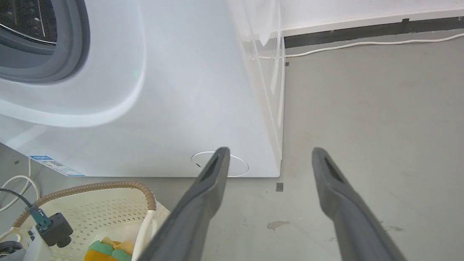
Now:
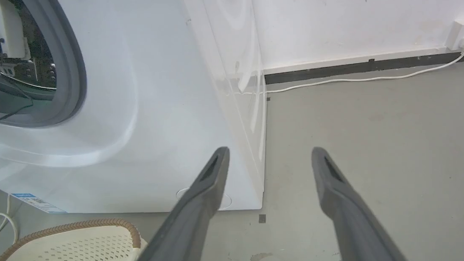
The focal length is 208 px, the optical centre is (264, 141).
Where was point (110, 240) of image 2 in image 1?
[127, 202]
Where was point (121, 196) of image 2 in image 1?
[135, 160]
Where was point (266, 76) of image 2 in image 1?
[285, 38]
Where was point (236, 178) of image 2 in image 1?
[255, 142]
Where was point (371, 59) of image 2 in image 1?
[405, 19]
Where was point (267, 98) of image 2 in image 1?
[286, 63]
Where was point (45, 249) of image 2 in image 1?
[63, 209]
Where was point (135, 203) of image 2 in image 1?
[150, 167]
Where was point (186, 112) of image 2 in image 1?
[201, 59]
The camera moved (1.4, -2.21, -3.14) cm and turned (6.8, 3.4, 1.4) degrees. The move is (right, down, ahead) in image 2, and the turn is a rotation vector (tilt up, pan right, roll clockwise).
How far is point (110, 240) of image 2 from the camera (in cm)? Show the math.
Match in image 1: (127, 202)
Lens distortion: small
Corrected for the turn = (127, 202) rotated by (-6.8, -3.4, -1.4) degrees = (104, 237)
Disparity in x = 104 - 110 = -6 px, too small to triangulate
Estimated depth ≈ 40.1 cm
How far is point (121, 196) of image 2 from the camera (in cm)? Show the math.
Match in image 1: (135, 160)
Lens distortion: small
Corrected for the turn = (135, 160) rotated by (-6.8, -3.4, -1.4) degrees = (115, 190)
Disparity in x = 115 - 121 = -6 px, too small to triangulate
Estimated depth ≈ 44.0 cm
